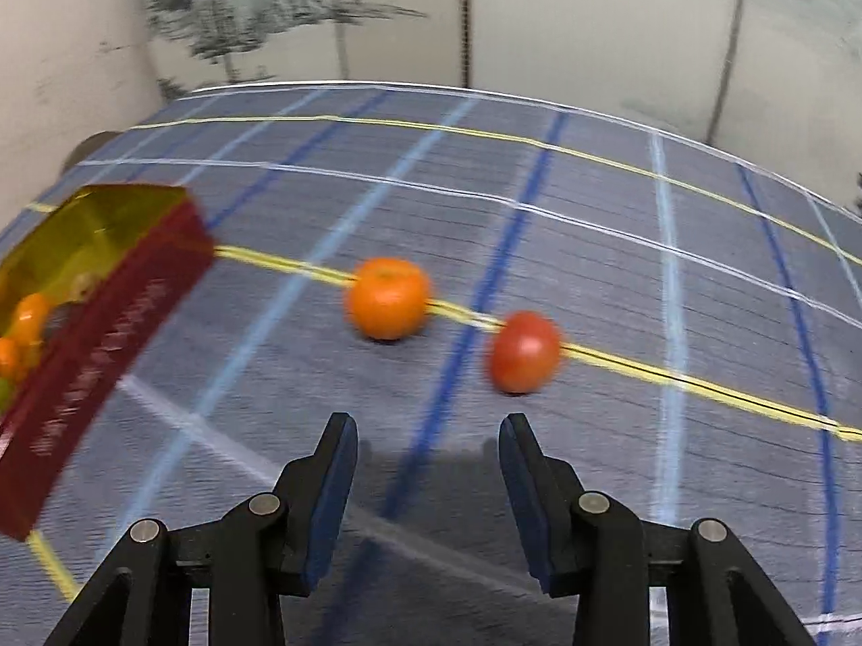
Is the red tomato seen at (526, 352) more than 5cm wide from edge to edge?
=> no
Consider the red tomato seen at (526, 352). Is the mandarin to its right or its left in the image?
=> left
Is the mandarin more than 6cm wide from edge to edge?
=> no
